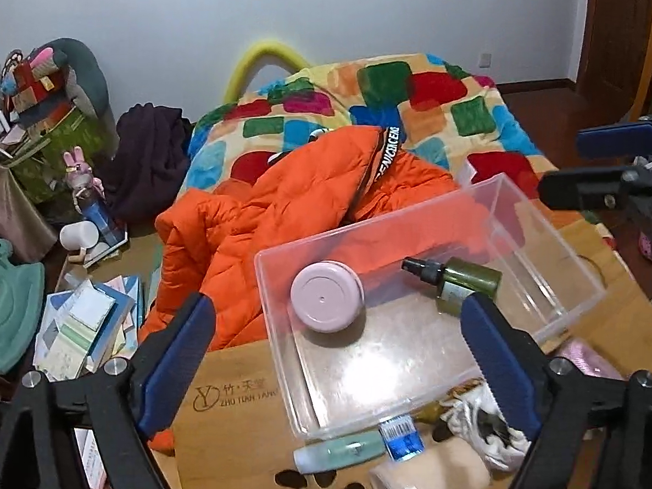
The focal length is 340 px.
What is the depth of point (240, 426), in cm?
23.8
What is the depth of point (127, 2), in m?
1.161
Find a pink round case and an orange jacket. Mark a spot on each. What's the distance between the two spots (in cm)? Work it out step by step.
Pink round case: at (327, 304), depth: about 27.2 cm
Orange jacket: at (283, 223), depth: about 36.8 cm
Offset in the image plane: about 8.0 cm
Depth offset = 36.8 - 27.2 = 9.6 cm
Straight-line distance = sqrt(offset in the image plane^2 + depth offset^2) = sqrt(8.0^2 + 9.6^2) = 12.5 cm
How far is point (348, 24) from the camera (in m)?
1.555
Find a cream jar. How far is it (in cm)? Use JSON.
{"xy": [426, 481], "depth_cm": 15.1}
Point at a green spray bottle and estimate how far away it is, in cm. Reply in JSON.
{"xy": [455, 281], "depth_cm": 27.6}
